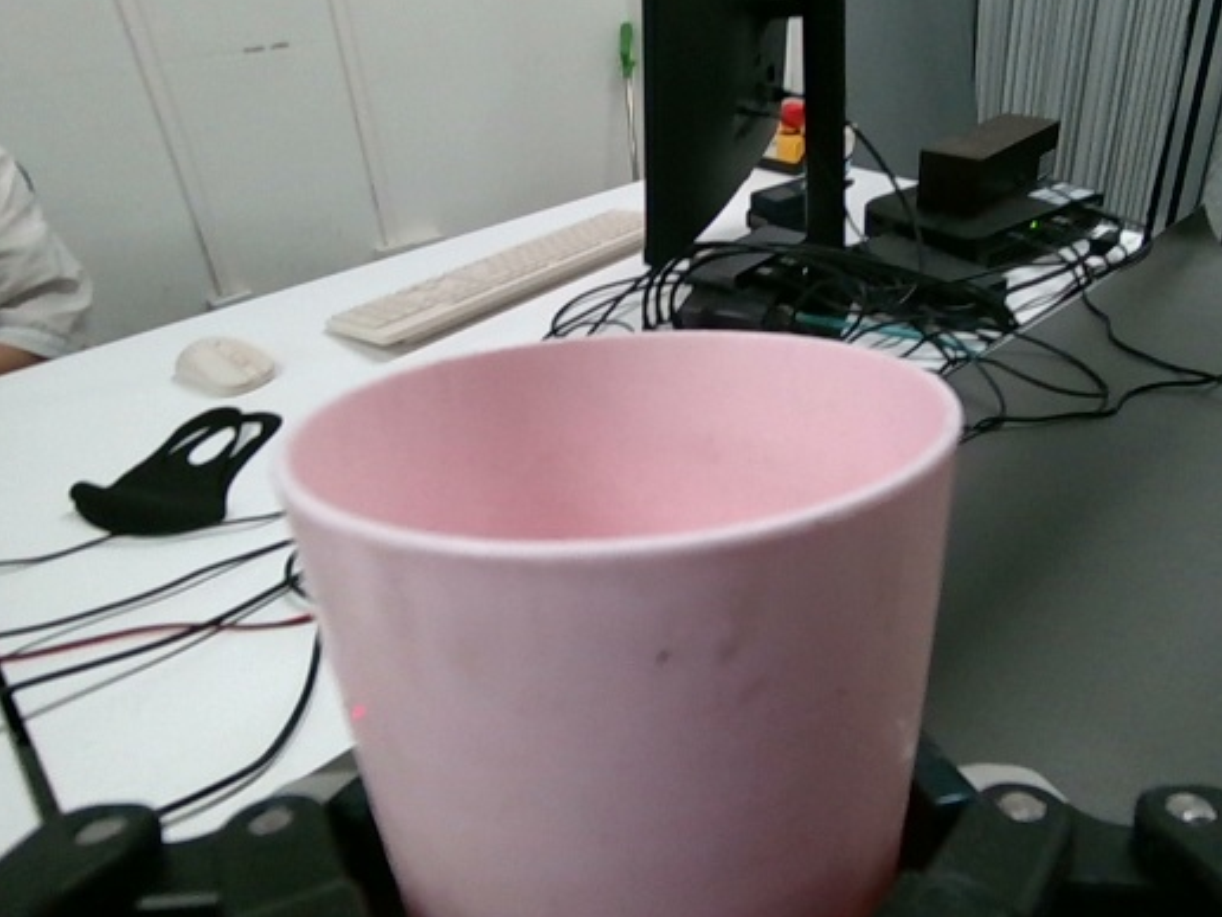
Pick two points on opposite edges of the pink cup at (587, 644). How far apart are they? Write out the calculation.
Physical size ≈ 6.9 cm
Opposite edges: (327, 644), (929, 644)
Apparent size = 929 - 327 = 602 px
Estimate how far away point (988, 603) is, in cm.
58.6
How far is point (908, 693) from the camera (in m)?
0.112
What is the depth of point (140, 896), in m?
0.105
